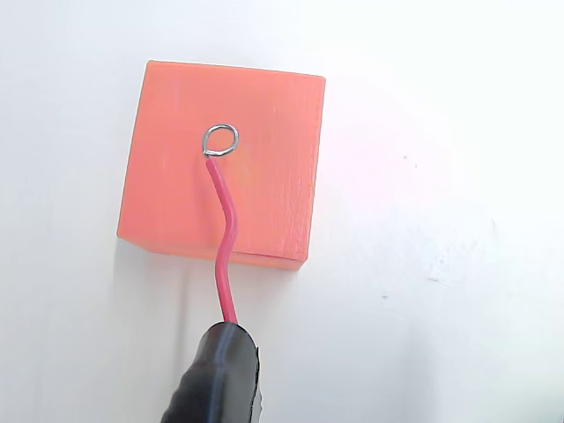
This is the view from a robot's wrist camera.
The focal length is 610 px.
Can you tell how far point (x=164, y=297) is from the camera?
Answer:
196 mm
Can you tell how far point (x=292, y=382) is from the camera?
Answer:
194 mm
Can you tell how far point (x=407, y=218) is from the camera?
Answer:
206 mm
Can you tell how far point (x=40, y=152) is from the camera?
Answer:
201 mm
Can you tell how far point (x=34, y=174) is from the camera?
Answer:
200 mm
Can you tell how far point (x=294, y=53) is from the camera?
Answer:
213 mm
